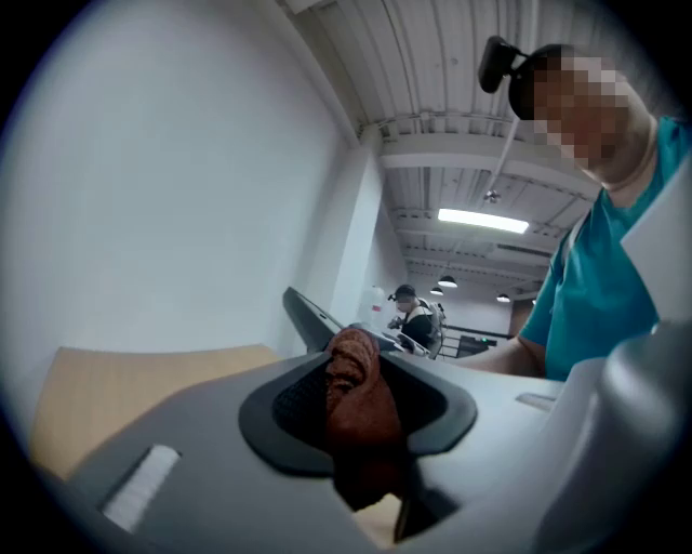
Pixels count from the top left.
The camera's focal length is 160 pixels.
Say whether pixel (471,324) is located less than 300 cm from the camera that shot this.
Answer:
Nope.
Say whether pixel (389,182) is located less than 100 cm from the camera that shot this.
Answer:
Nope.
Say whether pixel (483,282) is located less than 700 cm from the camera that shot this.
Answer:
Yep.
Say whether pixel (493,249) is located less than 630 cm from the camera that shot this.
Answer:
Yep.
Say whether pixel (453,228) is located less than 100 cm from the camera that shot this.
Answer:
Nope.
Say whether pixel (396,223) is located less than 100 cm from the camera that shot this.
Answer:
Nope.
